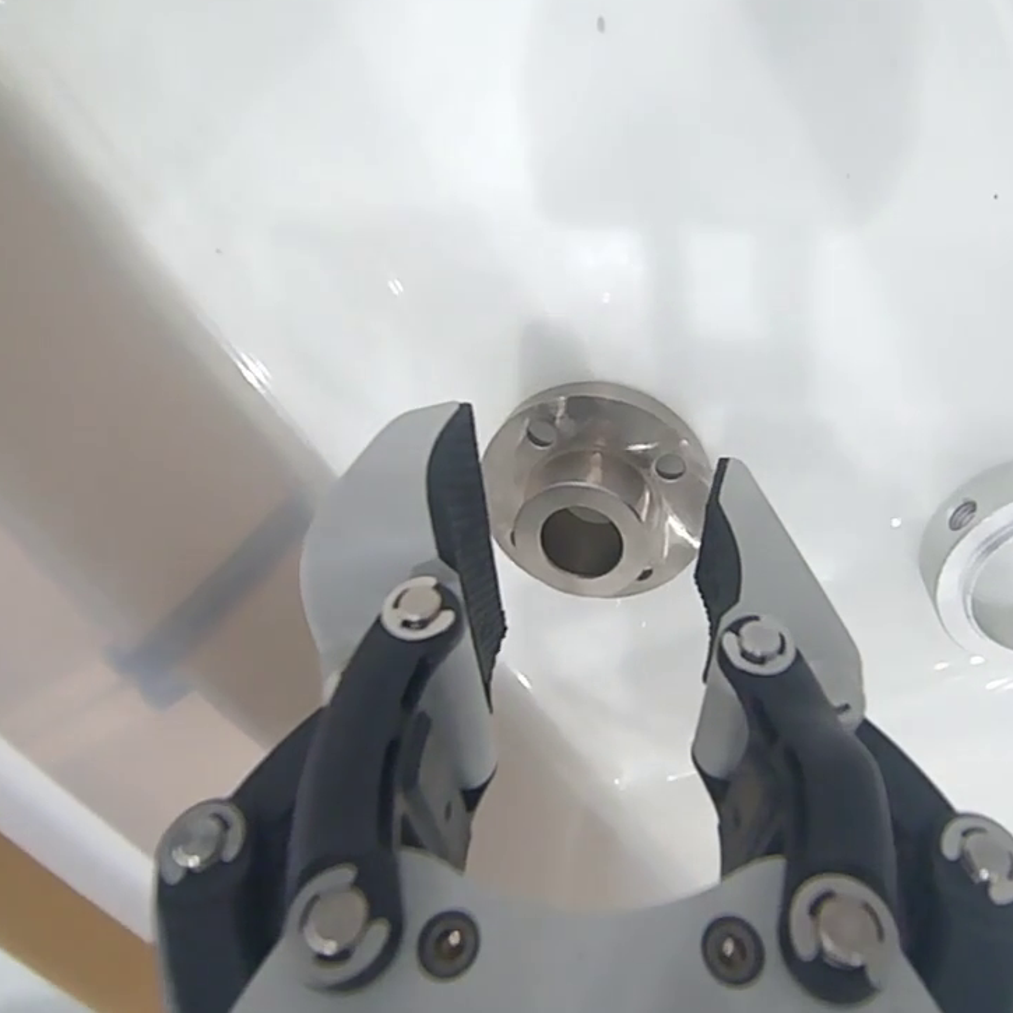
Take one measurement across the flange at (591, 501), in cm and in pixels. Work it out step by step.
Real size ≈ 4.8 cm
Opposite edges: (576, 592), (611, 384)
Size in the image = √((611 − 576)² + (592 − 384)²) = 211 px
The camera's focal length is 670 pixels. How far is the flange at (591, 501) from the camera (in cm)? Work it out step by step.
Depth = focal length × real size ÷ size in the image = 670 × 4.8 ÷ 211 = 15.2 cm
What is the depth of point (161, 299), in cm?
15.6
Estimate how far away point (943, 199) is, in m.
0.124
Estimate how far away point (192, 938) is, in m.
0.063
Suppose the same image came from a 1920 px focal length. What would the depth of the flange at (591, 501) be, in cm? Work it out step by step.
Depth = focal length × real size ÷ size in the image = 1920 × 4.8 ÷ 211 = 43.7 cm
